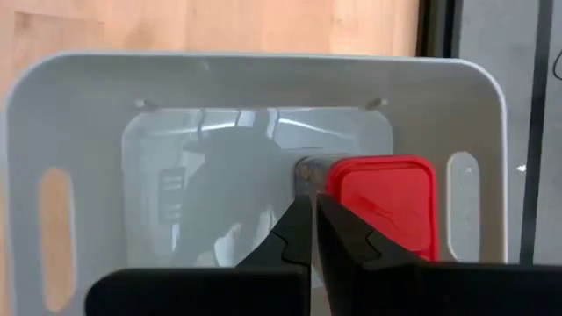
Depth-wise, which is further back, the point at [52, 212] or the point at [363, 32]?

point at [363, 32]

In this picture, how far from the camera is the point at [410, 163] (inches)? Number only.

4.6

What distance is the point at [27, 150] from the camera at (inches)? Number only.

4.0

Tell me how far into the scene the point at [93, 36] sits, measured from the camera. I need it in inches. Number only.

6.7

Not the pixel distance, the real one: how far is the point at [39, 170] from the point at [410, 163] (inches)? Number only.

5.7

